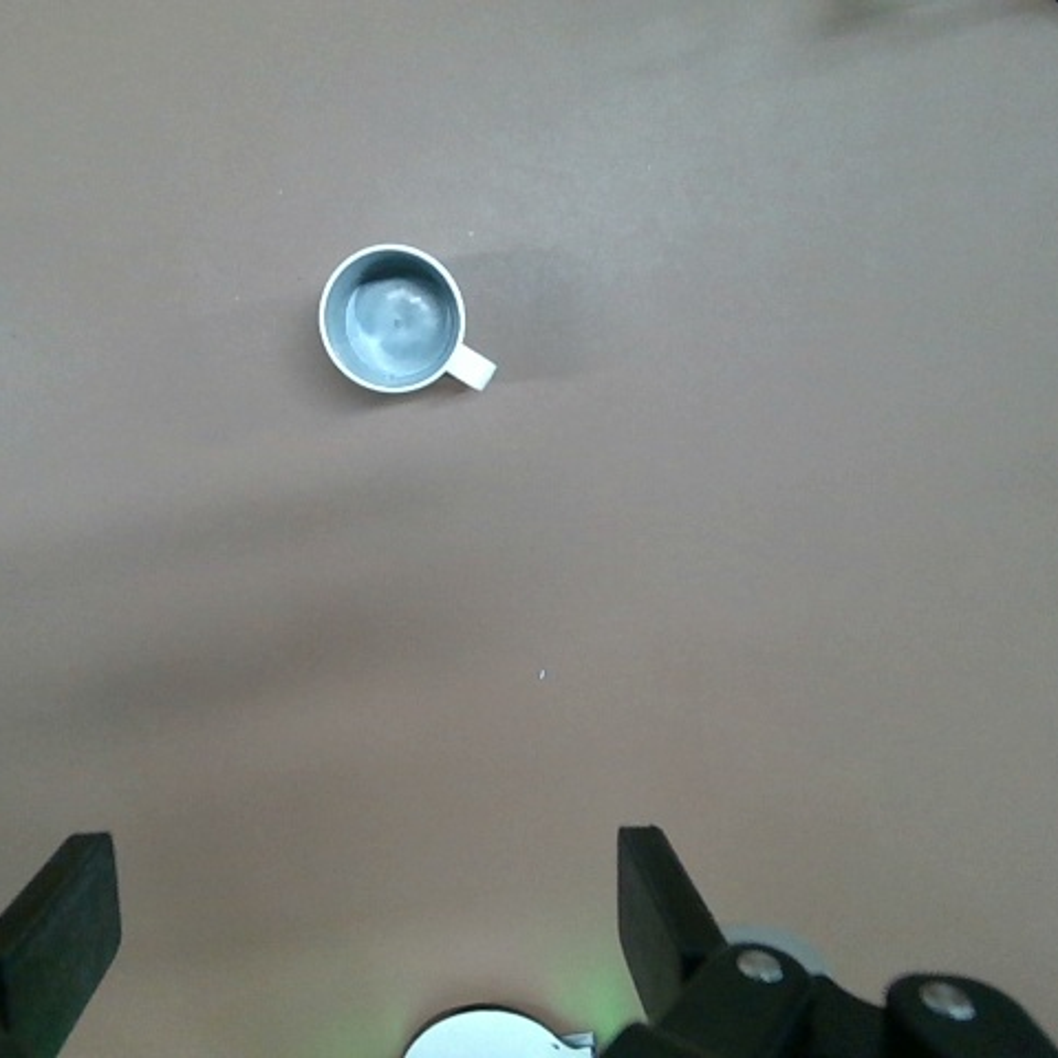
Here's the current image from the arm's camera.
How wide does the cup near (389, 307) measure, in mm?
91mm
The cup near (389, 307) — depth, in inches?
22.0in
